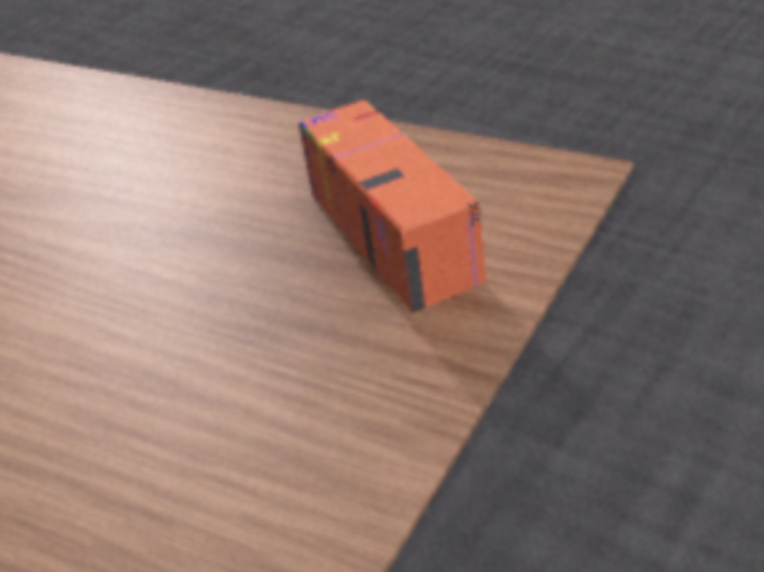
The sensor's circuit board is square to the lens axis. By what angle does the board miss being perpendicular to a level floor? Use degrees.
38 degrees.
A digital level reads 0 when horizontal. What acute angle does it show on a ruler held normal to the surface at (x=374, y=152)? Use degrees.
90 degrees.
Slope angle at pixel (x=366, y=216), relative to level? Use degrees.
89 degrees.
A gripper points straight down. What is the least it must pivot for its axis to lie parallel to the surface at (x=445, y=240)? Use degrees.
0 degrees.
